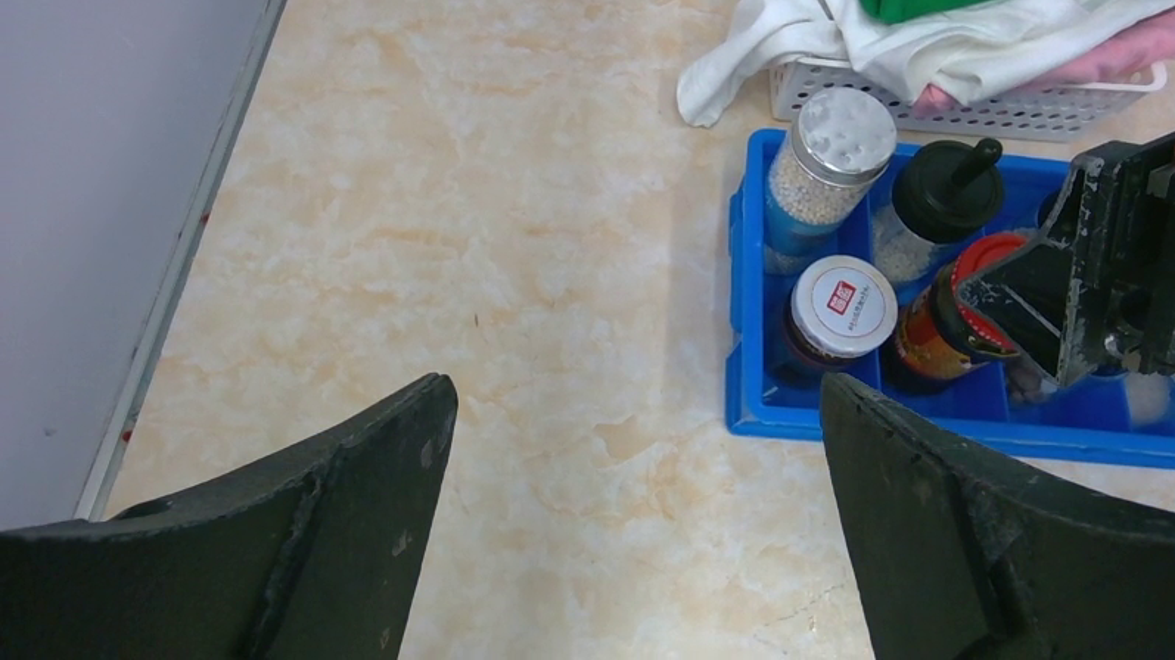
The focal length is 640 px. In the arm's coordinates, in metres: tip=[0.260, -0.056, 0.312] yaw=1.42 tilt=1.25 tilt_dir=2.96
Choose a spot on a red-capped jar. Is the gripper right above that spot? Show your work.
Red-capped jar: pixel (948, 342)
Spot straight below the gripper: (597, 501)
Offset right in the picture ≈ 0.198 m
Offset up in the picture ≈ 0.080 m
Picture right, in the arm's axes = (cos(yaw), sin(yaw)) = (cos(1.42), sin(1.42)) = (0.150, 0.989)
Picture up, in the arm's axes = (-sin(yaw), cos(yaw)) = (-0.989, 0.150)
Move = offset right * picture right + offset up * picture up = 0.198 * (0.150, 0.989) + 0.080 * (-0.989, 0.150) = (-0.049, 0.208) m
New position = tip + move = (0.260, -0.056) + (-0.049, 0.208) = (0.211, 0.152) m
Distance to move = sqrt((-0.049)^2 + 0.208^2) = 0.214 m
Lined up (within 0.02 m)? 0.214 >= 0.02, so no
